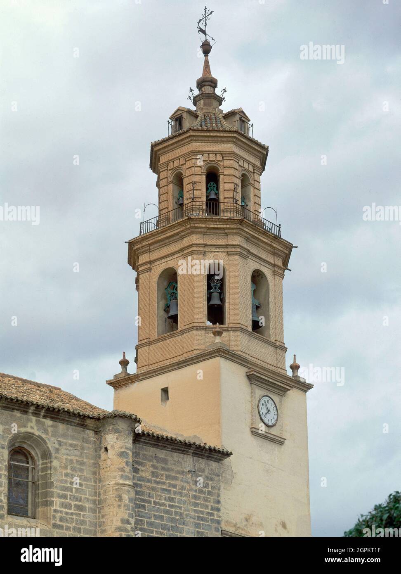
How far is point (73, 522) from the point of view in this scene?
2947cm

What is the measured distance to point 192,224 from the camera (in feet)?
129

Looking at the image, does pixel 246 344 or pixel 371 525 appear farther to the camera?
pixel 246 344

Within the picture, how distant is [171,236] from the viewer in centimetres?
3994

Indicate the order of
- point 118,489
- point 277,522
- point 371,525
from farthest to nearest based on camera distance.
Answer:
point 277,522 → point 118,489 → point 371,525

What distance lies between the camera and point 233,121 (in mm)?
42625

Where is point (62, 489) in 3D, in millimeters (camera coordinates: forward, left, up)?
(29516, 3409, -5013)

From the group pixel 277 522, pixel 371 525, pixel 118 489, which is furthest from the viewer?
pixel 277 522

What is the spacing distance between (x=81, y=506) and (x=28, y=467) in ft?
5.43

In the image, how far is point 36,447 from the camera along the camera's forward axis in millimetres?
29656

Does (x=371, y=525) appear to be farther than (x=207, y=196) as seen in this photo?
No

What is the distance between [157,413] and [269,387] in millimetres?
3636

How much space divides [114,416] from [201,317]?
8.27 meters

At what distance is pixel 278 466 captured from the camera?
3700 centimetres

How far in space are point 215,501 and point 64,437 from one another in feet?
17.7

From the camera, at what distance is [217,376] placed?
36188 mm

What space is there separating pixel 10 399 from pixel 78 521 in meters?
3.53

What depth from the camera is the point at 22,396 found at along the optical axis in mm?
29844

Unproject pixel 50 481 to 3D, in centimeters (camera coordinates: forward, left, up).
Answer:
(2931, 370, -478)

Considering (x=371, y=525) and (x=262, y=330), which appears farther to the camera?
(x=262, y=330)

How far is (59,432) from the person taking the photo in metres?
30.0

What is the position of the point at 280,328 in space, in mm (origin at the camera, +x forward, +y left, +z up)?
(39812, -2681, -1372)

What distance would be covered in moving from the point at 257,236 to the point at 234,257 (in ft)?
4.87
